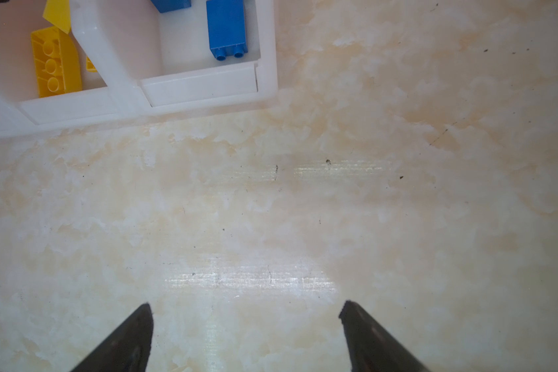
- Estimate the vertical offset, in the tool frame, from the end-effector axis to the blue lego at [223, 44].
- up: 10.6 centimetres
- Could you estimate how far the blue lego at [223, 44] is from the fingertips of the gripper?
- 19.2 centimetres
